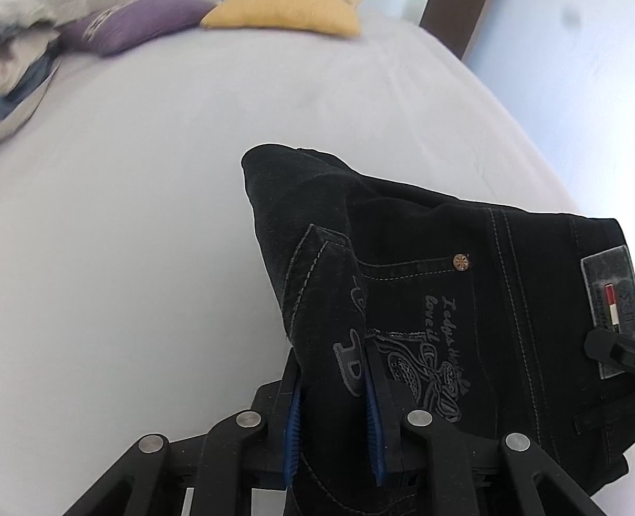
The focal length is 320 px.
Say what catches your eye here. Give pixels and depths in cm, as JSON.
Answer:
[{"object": "bed", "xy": [105, 249], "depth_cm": 25.3}, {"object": "grey label", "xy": [610, 291], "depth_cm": 14.7}, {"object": "black pants", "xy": [446, 277], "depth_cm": 15.3}]

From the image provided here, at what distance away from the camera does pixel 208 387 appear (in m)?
0.20

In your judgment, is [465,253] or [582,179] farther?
[582,179]

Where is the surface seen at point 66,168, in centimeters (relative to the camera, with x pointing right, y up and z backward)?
(-31.0, 11.5, -30.4)

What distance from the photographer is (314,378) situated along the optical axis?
0.10m

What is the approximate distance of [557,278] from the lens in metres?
0.16

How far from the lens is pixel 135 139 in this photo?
0.34 meters

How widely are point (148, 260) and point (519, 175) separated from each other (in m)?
0.50

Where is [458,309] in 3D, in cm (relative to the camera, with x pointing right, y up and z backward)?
(6.9, -2.5, -14.8)

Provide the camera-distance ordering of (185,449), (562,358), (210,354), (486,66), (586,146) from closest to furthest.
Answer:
(185,449), (562,358), (210,354), (586,146), (486,66)

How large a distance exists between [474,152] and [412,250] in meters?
0.36

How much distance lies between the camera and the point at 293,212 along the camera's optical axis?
0.13 m

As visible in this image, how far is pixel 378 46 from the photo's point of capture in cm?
64.0

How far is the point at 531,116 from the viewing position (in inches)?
61.85

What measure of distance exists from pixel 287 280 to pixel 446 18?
3.27m

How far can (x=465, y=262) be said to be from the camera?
15.8cm

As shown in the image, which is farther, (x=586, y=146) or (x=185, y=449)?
(x=586, y=146)

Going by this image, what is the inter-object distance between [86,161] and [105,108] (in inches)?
5.31
